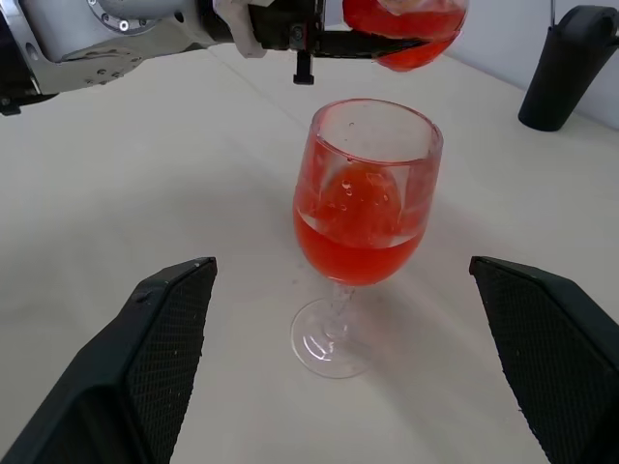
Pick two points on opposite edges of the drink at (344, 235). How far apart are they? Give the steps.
True span: about 5.9 cm
Edge pixels: (294, 225), (413, 251)
Apparent span = sqrt((413 - 294)^2 + (251 - 225)^2) = 122 px
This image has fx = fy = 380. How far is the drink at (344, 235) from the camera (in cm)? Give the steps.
Distance from the camera = focal length * true span / apparent span = 380 * 5.9 / 122 = 18.4 cm
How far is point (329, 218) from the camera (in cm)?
16.9
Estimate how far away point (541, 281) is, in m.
0.077
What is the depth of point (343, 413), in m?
0.242
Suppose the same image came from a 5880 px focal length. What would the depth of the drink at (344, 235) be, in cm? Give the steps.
Distance from the camera = focal length * true span / apparent span = 5880 * 5.9 / 122 = 284.4 cm
